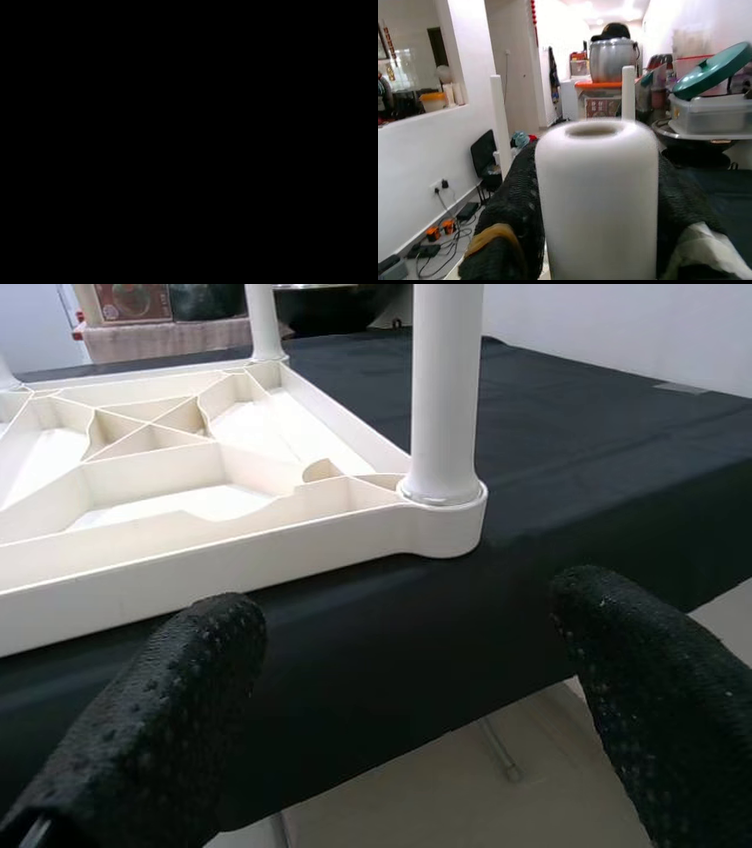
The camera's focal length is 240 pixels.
From the large metal pot at (612, 58) to the green lid at (714, 70) it is 52 cm.
The range from the camera to the green lid at (714, 70) is 86 cm.
The spot at pixel (735, 92) has a depth from the camera of 94 cm.
By my estimate, the large metal pot at (612, 58) is 125 cm from the camera.
